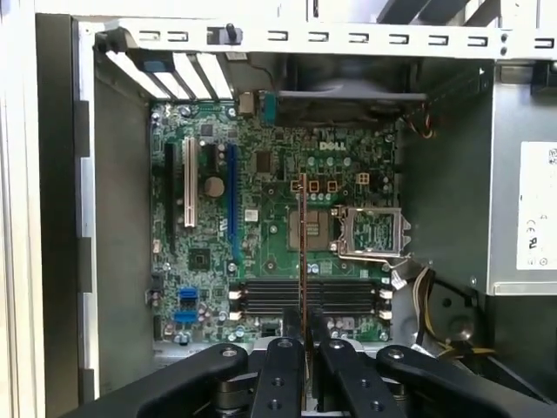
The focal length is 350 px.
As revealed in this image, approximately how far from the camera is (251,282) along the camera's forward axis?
0.346 metres

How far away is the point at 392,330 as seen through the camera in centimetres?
36.8

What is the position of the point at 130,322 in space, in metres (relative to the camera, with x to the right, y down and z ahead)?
(-0.132, 0.097, 0.304)

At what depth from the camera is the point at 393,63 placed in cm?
19.7

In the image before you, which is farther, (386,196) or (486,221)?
(386,196)

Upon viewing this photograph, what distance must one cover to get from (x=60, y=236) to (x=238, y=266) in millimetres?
184

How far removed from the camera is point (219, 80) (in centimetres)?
28.0

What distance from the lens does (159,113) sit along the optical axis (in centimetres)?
34.0

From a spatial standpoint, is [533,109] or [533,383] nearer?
[533,109]

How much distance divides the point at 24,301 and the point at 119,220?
0.173m

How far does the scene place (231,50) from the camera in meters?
0.186

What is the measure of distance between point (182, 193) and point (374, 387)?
0.941ft

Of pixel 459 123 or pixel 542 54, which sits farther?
pixel 459 123

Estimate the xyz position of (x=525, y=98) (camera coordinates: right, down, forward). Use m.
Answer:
(0.148, -0.069, 0.204)

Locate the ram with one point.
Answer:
(302, 248)

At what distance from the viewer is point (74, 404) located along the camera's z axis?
19.6 centimetres

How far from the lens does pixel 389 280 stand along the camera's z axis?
353mm

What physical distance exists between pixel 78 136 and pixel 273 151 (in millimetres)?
189
